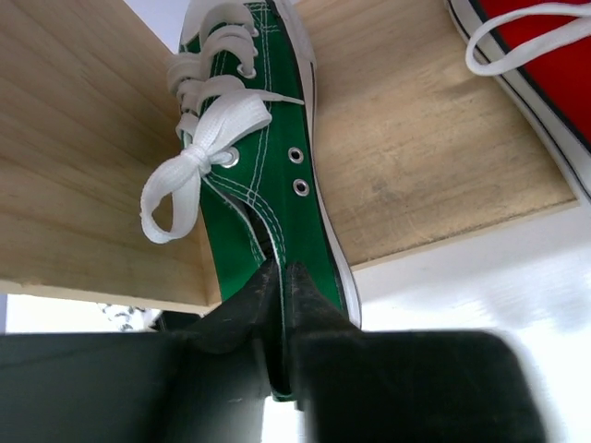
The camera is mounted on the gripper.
- the shelf board at (x=416, y=157) left/right of gripper: right
- axial distance tip to the shelf board at (x=416, y=157) (centimeters): 7.1
- the green shoe at (x=268, y=166) offset from fingertips along pointing direction (centimeters): 3.2
